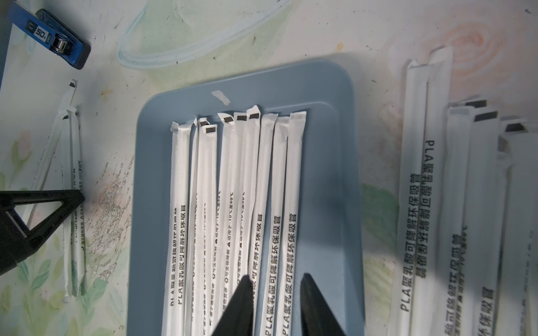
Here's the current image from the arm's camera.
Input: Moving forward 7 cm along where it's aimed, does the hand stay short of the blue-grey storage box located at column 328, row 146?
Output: Yes.
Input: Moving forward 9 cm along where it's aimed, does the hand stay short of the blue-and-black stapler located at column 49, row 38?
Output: Yes.
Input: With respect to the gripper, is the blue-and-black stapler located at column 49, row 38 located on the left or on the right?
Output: Left.
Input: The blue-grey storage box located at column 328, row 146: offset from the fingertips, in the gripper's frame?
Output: 4.7 cm right, 3.6 cm up and 8.6 cm forward.
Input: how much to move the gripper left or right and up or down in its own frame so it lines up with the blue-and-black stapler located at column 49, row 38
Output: 29.1 cm left and 12.4 cm up.
